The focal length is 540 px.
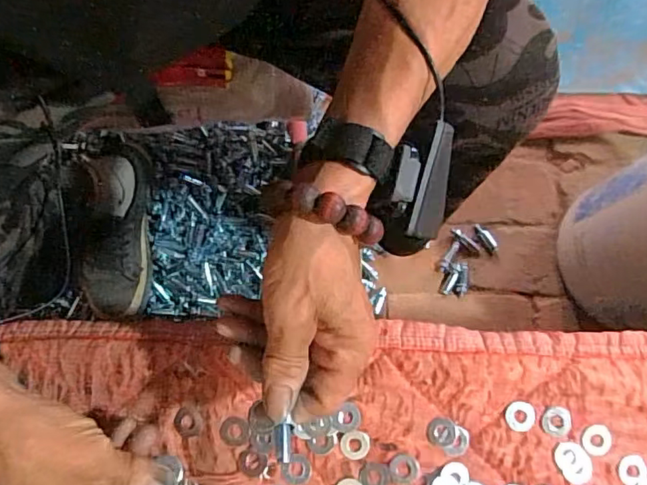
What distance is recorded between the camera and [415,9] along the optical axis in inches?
13.02

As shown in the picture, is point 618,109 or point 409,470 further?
point 618,109

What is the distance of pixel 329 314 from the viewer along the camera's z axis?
0.306 m

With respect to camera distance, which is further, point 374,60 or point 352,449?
point 352,449

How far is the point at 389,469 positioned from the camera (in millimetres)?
398

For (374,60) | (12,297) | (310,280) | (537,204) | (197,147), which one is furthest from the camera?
(537,204)

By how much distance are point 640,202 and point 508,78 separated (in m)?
0.425

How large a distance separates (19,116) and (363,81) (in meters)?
0.297

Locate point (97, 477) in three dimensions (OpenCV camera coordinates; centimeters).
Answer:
(-13.6, 14.2, 31.6)

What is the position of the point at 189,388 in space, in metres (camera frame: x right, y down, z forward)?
(-0.102, 0.111, 0.403)

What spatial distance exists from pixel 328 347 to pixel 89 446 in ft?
0.509

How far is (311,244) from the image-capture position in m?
0.299

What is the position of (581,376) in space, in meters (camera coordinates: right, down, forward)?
(0.195, 0.101, 0.414)

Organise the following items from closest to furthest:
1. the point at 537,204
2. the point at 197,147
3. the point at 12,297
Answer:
the point at 12,297 → the point at 197,147 → the point at 537,204

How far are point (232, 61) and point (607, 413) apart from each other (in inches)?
18.89

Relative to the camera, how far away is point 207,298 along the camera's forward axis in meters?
0.824

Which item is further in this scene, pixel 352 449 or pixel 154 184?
pixel 154 184

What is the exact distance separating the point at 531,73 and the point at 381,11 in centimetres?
11.9

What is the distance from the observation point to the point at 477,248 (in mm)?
914

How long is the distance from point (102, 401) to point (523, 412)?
318mm

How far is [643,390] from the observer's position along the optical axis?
412mm

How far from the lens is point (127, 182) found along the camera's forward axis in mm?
730

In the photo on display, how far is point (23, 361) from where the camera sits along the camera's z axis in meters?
0.402
